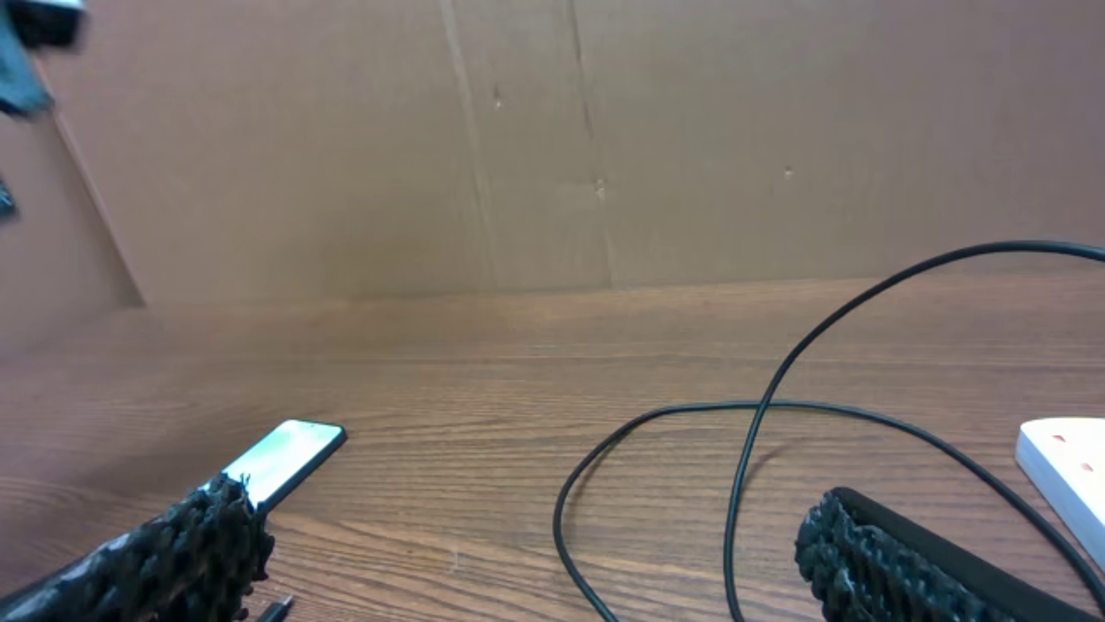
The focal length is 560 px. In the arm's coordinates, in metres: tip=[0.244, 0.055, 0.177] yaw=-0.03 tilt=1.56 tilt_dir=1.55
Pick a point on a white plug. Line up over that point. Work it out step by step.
White plug: pixel (1060, 443)
Going straight down, the gripper lands: below the image
Error right in the image ≈ 0.243 m
Error up in the image ≈ 0.164 m
Image right, in the arm's axes = (cos(yaw), sin(yaw)) = (cos(-0.03), sin(-0.03)) = (1.000, -0.030)
Image up, in the arm's axes = (-sin(yaw), cos(yaw)) = (0.030, 1.000)
Move = error right * image right + error up * image up = 0.243 * (1.000, -0.030) + 0.164 * (0.030, 1.000) = (0.248, 0.157) m
New position = tip + move = (0.244, 0.055) + (0.248, 0.157) = (0.492, 0.212) m
Distance to move = sqrt(0.248^2 + 0.157^2) = 0.294 m
Lined up before the move (within 0.02 m)? 0.294 >= 0.02, so no
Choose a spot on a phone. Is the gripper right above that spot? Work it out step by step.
Phone: pixel (285, 456)
Going straight down, the gripper lands: below the image
Error right in the image ≈ -0.249 m
Error up in the image ≈ 0.280 m
Image right, in the arm's axes = (cos(yaw), sin(yaw)) = (cos(-0.03), sin(-0.03)) = (1.000, -0.030)
Image up, in the arm's axes = (-sin(yaw), cos(yaw)) = (0.030, 1.000)
Move = error right * image right + error up * image up = -0.249 * (1.000, -0.030) + 0.280 * (0.030, 1.000) = (-0.241, 0.287) m
New position = tip + move = (0.244, 0.055) + (-0.241, 0.287) = (0.003, 0.342) m
Distance to move = sqrt((-0.241)^2 + 0.287^2) = 0.375 m
Lined up (within 0.02 m)? 0.375 >= 0.02, so no
